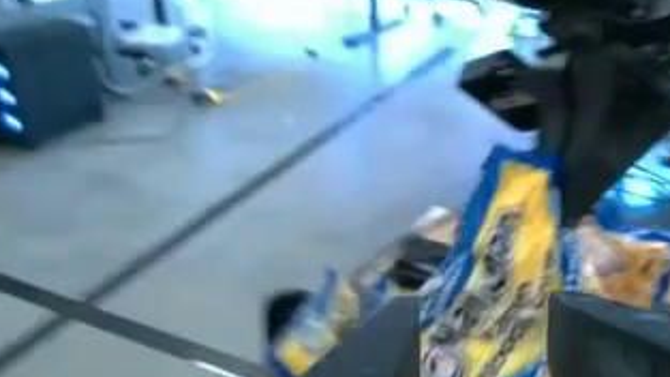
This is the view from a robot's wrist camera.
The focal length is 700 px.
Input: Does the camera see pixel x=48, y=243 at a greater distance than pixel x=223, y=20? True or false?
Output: false
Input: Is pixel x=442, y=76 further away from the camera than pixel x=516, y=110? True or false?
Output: true
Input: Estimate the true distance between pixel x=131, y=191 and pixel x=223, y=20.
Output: 2.53 meters
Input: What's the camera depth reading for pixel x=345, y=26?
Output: 4.90 meters
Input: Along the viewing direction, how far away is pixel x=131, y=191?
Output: 2.81 meters
